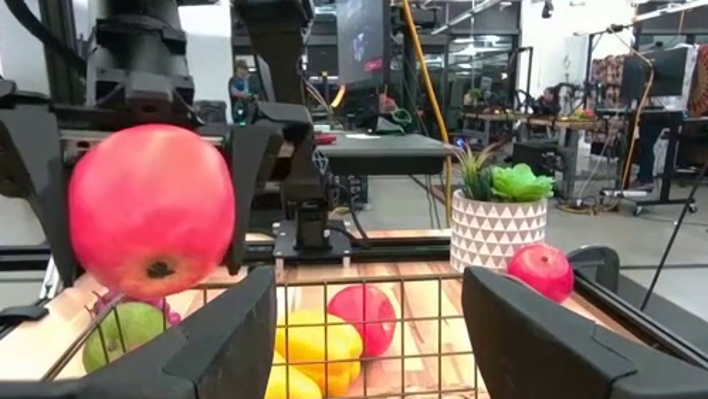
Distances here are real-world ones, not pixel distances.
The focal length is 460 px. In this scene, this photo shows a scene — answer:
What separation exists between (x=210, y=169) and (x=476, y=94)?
549.1 centimetres

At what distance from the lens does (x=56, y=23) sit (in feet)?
2.067

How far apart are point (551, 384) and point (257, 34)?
562mm

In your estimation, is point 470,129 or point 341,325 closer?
point 341,325

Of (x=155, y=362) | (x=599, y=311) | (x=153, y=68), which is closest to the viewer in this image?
(x=155, y=362)

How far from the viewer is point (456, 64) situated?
17.940ft

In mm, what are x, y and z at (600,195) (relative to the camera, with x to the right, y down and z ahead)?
(2463, -42, 4689)

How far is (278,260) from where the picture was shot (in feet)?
2.336

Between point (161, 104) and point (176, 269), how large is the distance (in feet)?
0.365

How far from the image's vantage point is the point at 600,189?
478.7 cm

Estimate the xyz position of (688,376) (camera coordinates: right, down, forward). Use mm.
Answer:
(43, 23, 60)

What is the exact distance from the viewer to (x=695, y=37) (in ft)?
16.522

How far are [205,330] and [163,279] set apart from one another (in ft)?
0.370

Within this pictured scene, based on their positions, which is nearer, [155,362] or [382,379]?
[155,362]

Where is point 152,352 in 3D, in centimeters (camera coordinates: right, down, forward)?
(-2.8, 2.1, 6.3)

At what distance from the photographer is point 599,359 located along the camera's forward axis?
6.4 centimetres

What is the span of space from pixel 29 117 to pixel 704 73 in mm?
5532

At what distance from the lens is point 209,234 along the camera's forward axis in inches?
7.59

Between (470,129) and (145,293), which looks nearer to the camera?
(145,293)

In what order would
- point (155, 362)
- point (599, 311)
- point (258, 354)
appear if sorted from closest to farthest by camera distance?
point (155, 362) → point (258, 354) → point (599, 311)

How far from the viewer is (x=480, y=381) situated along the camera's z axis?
42.6 centimetres

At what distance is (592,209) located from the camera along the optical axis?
14.915 ft

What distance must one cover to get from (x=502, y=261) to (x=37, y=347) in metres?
0.565
